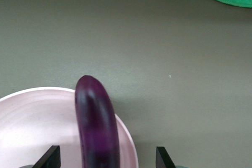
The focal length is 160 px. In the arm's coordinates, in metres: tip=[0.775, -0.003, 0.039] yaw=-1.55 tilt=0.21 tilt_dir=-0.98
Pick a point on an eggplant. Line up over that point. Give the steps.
Eggplant: at (96, 136)
Going straight down, the gripper lands at: (108, 149)
Error right in the picture: about -0.013 m
Error up in the picture: about 0.016 m
Picture right, in the arm's axes = (cos(yaw), sin(yaw)) = (cos(-1.55), sin(-1.55)) = (0.021, -1.000)
Picture up, in the arm's axes = (-sin(yaw), cos(yaw)) = (1.000, 0.021)
Move = error right * picture right + error up * picture up = -0.013 * (0.021, -1.000) + 0.016 * (1.000, 0.021) = (0.016, 0.013) m
Goal = tip + move = (0.775, -0.003) + (0.016, 0.013) = (0.791, 0.010) m
Distance to move = sqrt(0.016^2 + 0.013^2) = 0.021 m
Lined up already (within 0.02 m)? 0.021 >= 0.02, so no
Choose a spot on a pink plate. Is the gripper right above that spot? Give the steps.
Pink plate: at (25, 124)
Going straight down, the gripper lands at: (108, 149)
Error right in the picture: about -0.092 m
Error up in the picture: about 0.023 m
Picture right, in the arm's axes = (cos(yaw), sin(yaw)) = (cos(-1.55), sin(-1.55)) = (0.021, -1.000)
Picture up, in the arm's axes = (-sin(yaw), cos(yaw)) = (1.000, 0.021)
Move = error right * picture right + error up * picture up = -0.092 * (0.021, -1.000) + 0.023 * (1.000, 0.021) = (0.021, 0.092) m
Goal = tip + move = (0.775, -0.003) + (0.021, 0.092) = (0.796, 0.089) m
Distance to move = sqrt(0.021^2 + 0.092^2) = 0.094 m
Lined up (within 0.02 m)? 0.094 >= 0.02, so no
